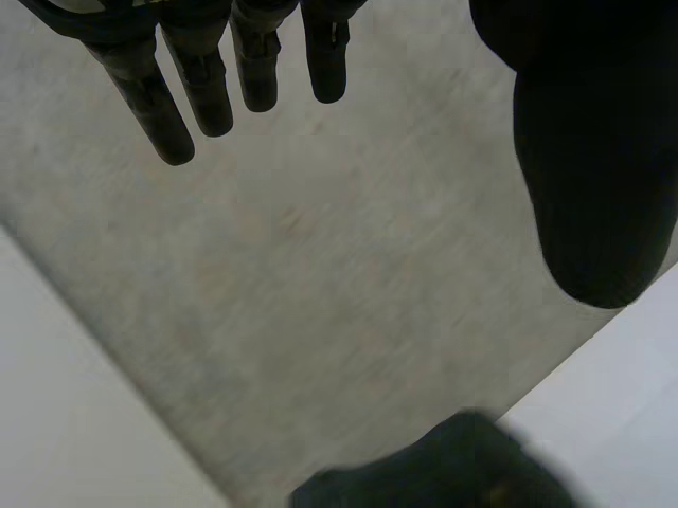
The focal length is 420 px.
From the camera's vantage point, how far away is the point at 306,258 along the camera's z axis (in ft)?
1.941

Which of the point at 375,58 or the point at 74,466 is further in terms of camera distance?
the point at 375,58

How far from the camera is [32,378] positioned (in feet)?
1.600

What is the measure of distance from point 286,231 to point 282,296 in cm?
9.3

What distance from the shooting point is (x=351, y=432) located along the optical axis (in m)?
0.589

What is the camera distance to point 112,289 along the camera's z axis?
0.575 meters

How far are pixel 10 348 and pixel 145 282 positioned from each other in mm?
167

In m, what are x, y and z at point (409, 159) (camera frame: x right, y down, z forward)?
(0.100, -0.143, 0.602)

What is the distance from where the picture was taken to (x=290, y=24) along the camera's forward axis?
0.597 m

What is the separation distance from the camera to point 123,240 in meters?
0.578

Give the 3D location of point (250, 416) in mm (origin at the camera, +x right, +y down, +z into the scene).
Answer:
(-126, 224, 583)

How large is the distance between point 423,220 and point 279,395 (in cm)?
32.3

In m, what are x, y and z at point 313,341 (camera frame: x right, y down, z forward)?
(-0.038, 0.119, 0.590)

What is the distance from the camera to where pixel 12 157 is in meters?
0.567

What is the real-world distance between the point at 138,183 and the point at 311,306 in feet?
0.979

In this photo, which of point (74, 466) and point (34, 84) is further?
point (34, 84)

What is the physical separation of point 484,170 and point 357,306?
27.1cm

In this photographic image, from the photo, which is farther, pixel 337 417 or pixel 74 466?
pixel 337 417

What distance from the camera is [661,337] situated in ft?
1.634

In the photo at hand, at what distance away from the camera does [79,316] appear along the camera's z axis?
22.44 inches

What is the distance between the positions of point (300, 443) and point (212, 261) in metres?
0.286
